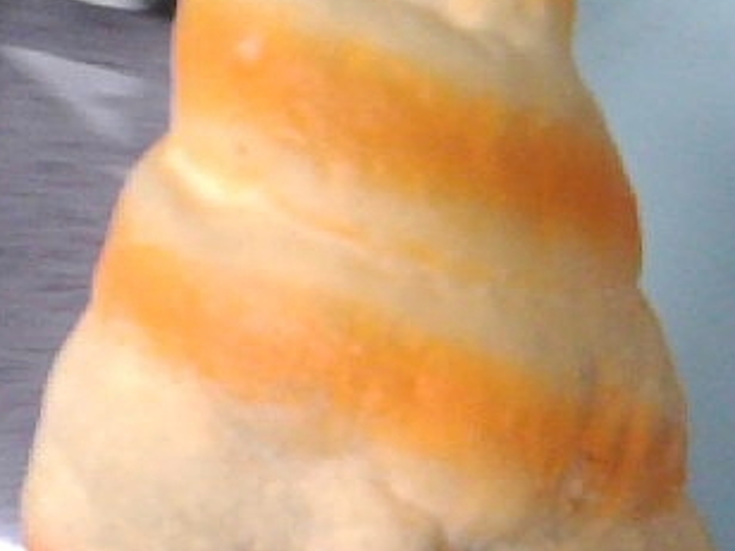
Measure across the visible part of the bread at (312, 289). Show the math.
Actual size ≈ 5.8 cm
Edges: (68, 341), (638, 222)
Size in pixels = √((638 - 68)² + (341 - 222)²) = 582 px
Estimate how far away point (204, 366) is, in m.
0.104
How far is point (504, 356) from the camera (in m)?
0.105
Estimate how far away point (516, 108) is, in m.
0.109
